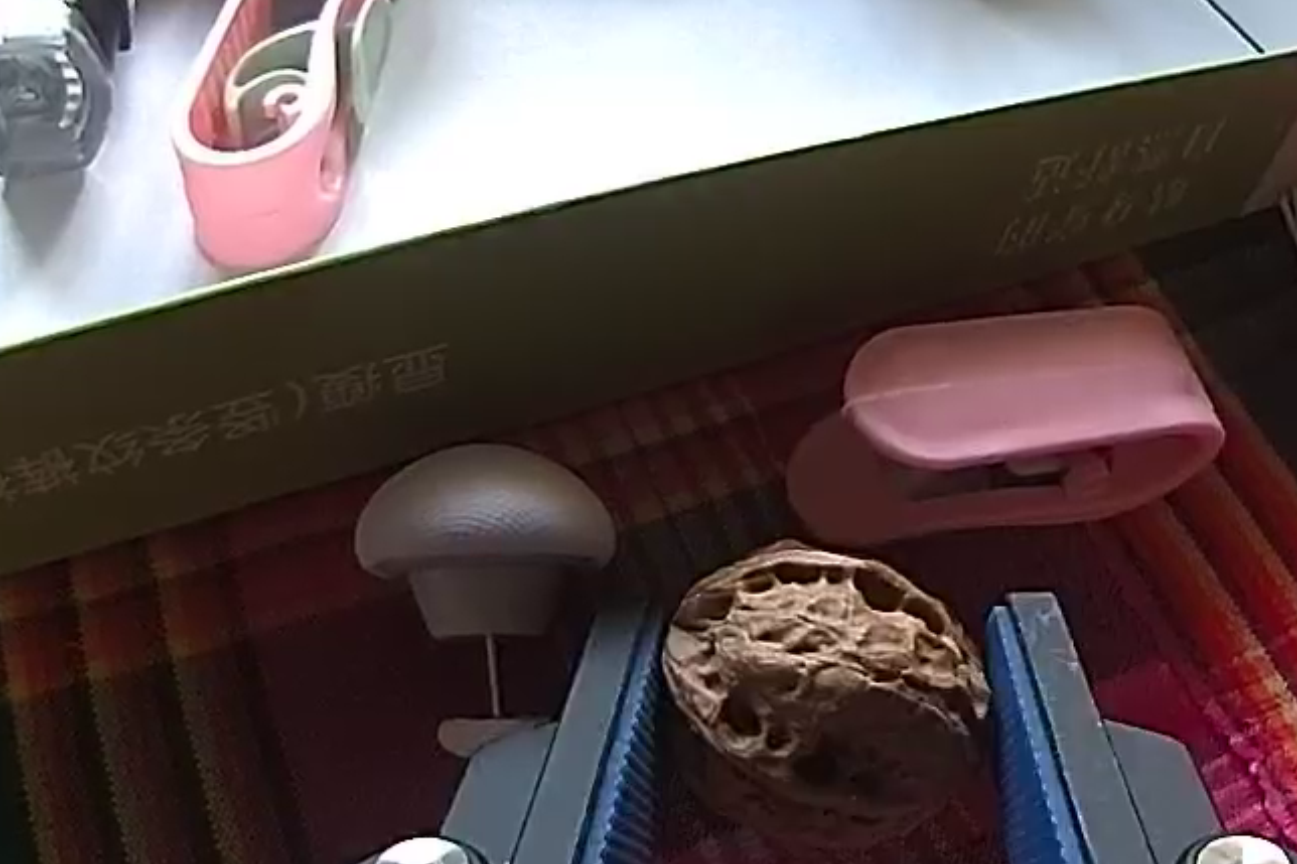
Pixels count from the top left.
Operator: Is the 0.042 m finger gap too small to fit the wrinkled brown walnut at (828, 695)? Answer in JSON.
Robot: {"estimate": false}
Operator: With the clip at (1030, 413) as reference, answer right or left: where is the wrinkled brown walnut at (828, 695) in the image? Answer in JSON.
Robot: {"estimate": "left"}
Operator: Relative to the photo, should the clip at (1030, 413) be pushed down or up so it arrives at the wrinkled brown walnut at (828, 695)? Answer in JSON.
Robot: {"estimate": "down"}
